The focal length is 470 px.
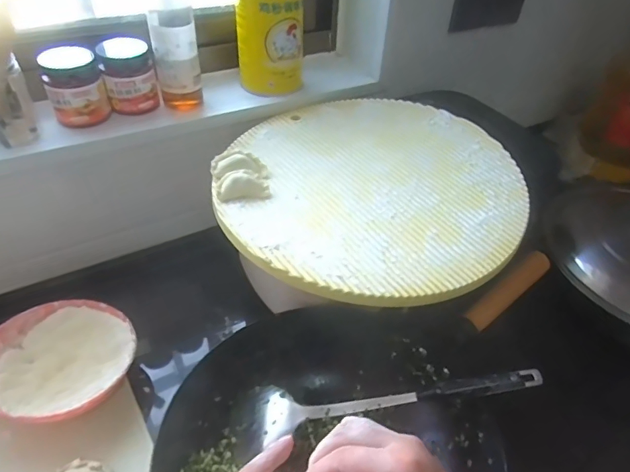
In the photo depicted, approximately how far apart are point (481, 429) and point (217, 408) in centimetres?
29.7

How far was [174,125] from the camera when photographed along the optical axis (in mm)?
691

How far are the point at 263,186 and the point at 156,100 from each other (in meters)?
0.231

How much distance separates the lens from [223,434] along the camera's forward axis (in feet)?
1.807

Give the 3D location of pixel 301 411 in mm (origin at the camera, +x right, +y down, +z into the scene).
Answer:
(-14, 193, 523)

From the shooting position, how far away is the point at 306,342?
62.4cm

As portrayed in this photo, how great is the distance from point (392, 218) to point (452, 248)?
7.9cm

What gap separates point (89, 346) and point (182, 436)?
0.684 feet

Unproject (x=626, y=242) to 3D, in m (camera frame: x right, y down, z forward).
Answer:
(0.459, 0.010, 0.675)

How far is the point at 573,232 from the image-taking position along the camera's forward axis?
0.720 m

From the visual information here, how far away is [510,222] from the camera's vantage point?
1.831 ft

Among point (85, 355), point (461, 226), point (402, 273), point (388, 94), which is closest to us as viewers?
point (402, 273)

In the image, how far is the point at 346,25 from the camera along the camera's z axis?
0.832 m

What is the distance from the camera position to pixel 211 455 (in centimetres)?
52.2

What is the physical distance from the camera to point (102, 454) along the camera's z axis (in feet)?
1.840

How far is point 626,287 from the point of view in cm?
63.2

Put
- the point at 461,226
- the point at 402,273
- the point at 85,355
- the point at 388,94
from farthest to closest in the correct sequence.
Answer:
the point at 388,94 → the point at 85,355 → the point at 461,226 → the point at 402,273

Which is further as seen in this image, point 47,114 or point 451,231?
point 47,114

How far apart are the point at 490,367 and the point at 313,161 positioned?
0.672m

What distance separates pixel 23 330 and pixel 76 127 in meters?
0.272

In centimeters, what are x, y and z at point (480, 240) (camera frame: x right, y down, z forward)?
(19.3, 0.5, 54.2)

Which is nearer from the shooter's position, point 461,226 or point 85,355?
point 461,226

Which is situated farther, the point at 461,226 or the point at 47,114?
the point at 47,114
